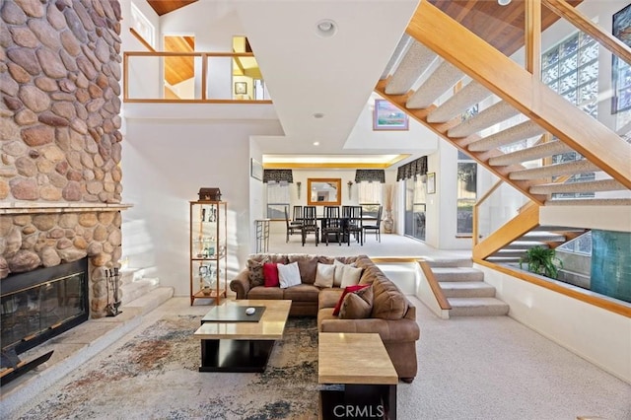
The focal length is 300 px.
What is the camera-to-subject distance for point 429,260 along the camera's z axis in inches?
204

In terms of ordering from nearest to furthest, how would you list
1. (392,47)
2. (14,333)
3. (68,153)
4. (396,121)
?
(392,47) < (14,333) < (68,153) < (396,121)

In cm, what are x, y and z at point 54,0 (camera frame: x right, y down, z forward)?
(-253, -203, 295)

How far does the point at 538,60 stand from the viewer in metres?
2.40

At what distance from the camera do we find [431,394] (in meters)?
2.46

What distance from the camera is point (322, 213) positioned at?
10.4 metres

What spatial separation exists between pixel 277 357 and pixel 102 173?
3.02 meters

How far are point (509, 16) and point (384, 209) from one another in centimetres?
789

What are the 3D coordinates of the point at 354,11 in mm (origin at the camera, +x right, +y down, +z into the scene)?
(226, -1151, 1761)

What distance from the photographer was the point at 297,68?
98.2 inches

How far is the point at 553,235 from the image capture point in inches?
184

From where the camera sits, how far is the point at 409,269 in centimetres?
526

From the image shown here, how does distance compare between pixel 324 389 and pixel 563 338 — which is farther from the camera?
pixel 563 338

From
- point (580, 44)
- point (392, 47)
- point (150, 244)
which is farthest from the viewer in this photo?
point (150, 244)

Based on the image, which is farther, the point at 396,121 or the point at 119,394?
the point at 396,121

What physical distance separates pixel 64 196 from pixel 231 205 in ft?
7.38

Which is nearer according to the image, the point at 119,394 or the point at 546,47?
the point at 119,394

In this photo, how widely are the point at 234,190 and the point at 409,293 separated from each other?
347 centimetres

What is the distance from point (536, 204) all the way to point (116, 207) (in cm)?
544

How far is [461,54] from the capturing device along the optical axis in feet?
7.43

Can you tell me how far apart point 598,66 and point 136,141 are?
6741 millimetres

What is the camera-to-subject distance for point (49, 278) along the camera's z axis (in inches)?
120

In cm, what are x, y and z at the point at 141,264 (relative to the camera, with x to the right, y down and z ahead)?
(-288, 91, 504)
